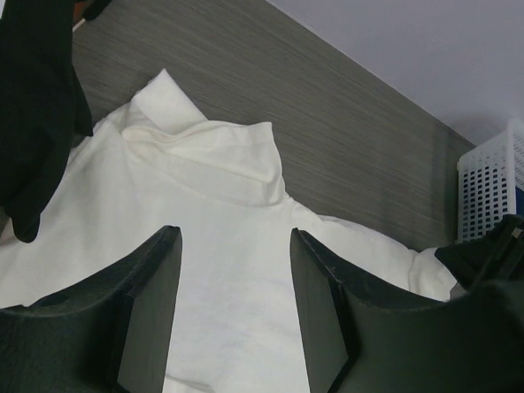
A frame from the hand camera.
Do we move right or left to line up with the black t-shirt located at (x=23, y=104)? Confirmed: left.
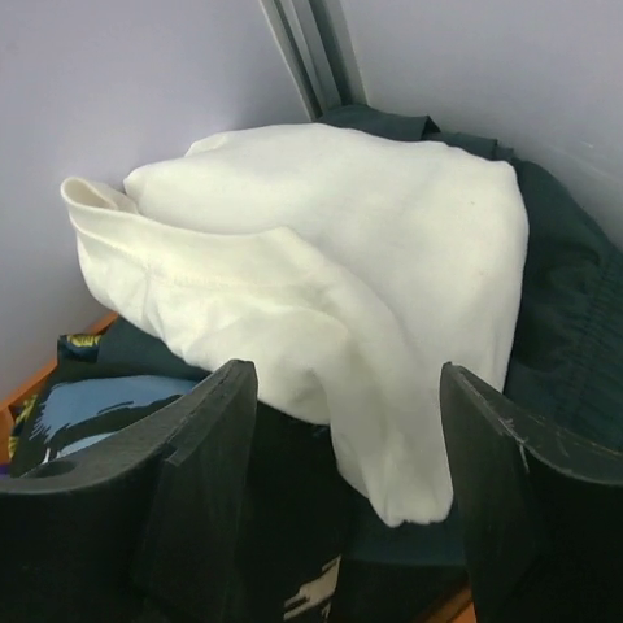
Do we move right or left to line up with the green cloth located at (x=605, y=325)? Confirmed: right.
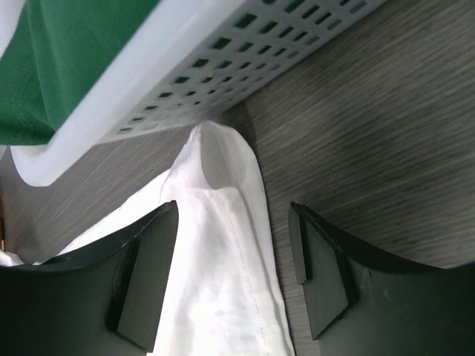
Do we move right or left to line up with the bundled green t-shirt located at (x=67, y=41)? Confirmed: left.
